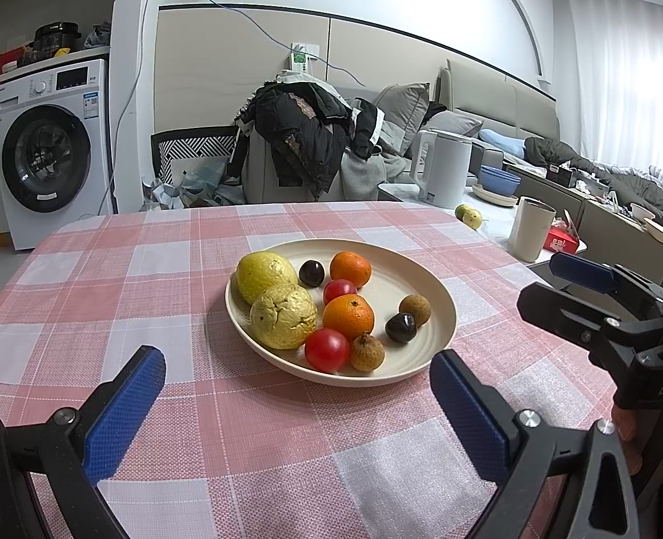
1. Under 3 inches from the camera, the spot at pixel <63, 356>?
no
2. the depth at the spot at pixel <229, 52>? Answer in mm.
1819 millimeters
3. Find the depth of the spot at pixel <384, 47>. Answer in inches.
90.5 inches
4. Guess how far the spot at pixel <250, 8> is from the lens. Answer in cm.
169.6 centimeters
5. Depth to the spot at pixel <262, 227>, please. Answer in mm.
504 millimeters
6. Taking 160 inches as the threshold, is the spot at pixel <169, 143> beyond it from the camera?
no
